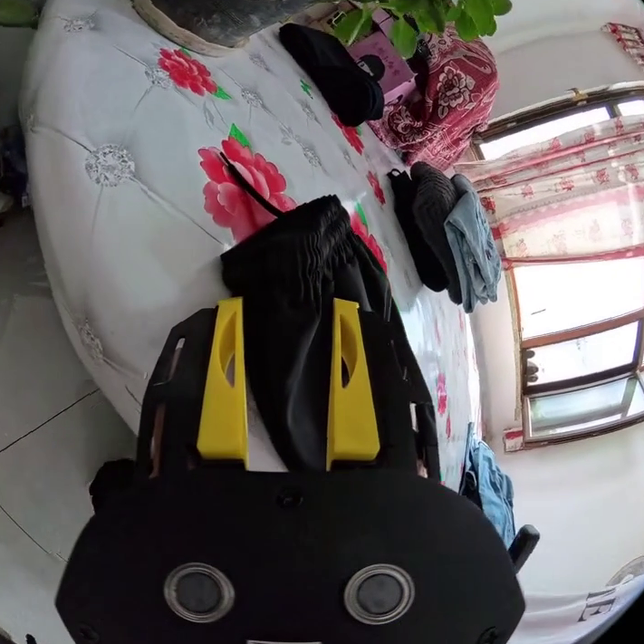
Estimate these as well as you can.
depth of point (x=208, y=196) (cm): 17.5
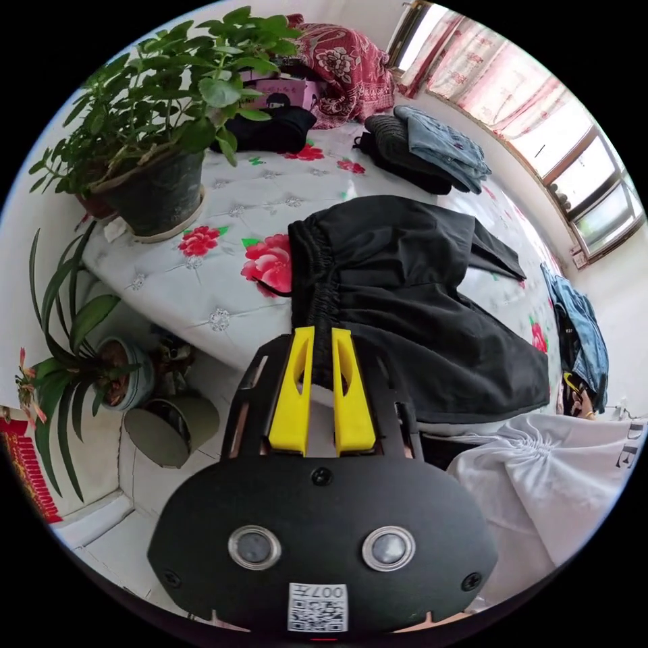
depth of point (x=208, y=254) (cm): 28.1
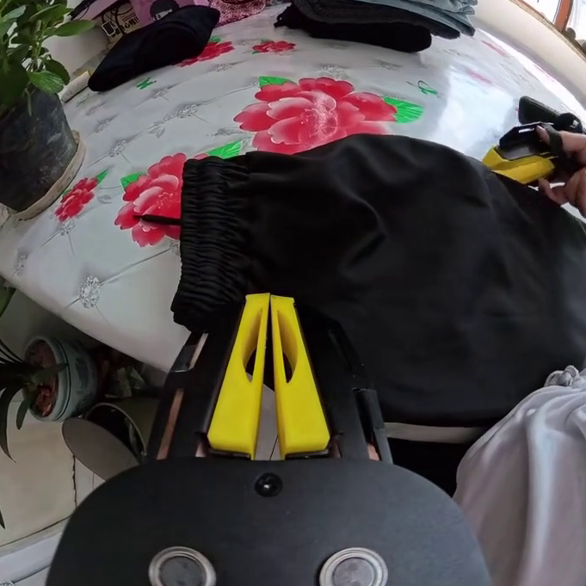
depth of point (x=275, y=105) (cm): 26.8
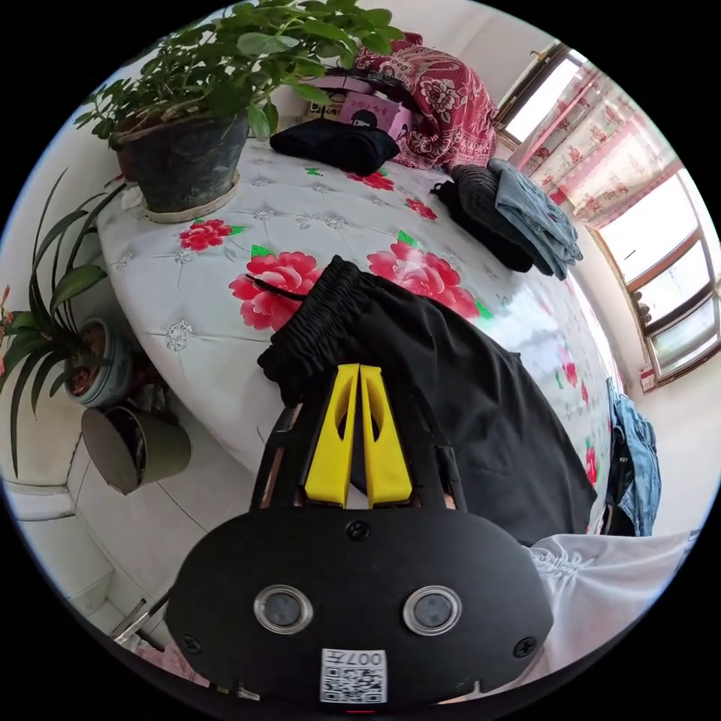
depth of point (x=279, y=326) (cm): 21.3
